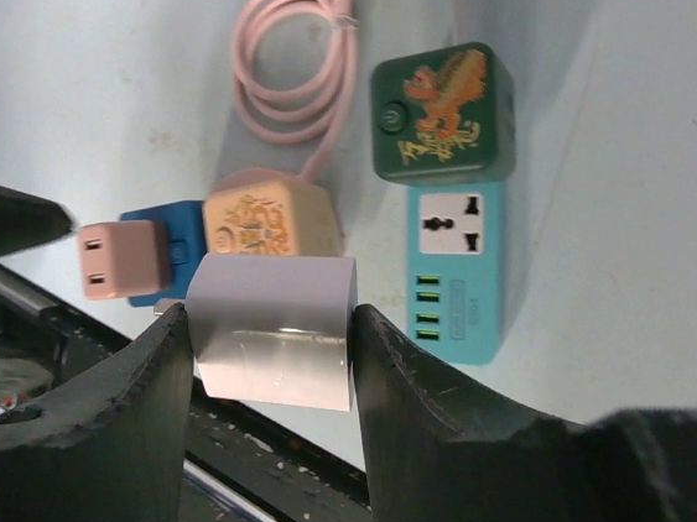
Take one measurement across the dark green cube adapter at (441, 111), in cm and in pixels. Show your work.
True size ≈ 5.8 cm
Edges: (439, 50), (445, 183)
Size in pixels = √((445 − 439)² + (183 − 50)²) = 133 px
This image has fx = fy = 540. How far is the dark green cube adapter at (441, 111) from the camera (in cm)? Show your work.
Distance from the camera = focal length × true size / size in pixels = 540 × 5.8 / 133 = 23.5 cm
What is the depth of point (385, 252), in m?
0.340
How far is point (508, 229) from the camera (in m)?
0.305
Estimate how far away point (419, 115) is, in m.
0.237
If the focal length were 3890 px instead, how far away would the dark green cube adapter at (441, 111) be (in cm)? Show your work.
Distance from the camera = focal length × true size / size in pixels = 3890 × 5.8 / 133 = 169.6 cm
